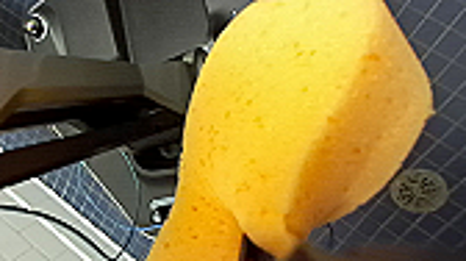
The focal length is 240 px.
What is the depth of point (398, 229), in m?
0.675
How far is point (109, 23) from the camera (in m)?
0.456
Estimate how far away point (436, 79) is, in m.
0.563
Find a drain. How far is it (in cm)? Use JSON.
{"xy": [417, 190], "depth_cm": 64.1}
